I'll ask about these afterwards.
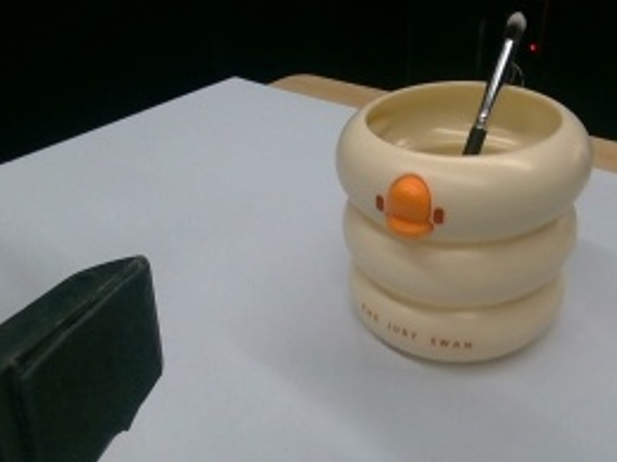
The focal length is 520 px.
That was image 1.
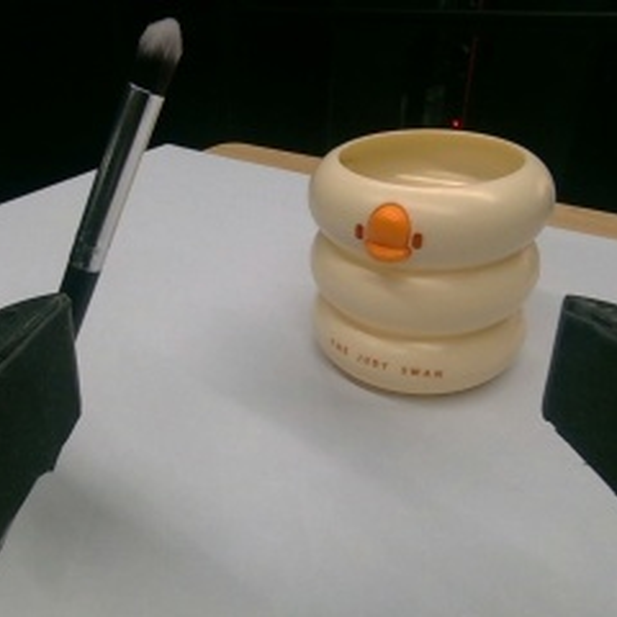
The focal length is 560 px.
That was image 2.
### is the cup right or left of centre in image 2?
right

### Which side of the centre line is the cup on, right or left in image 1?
right

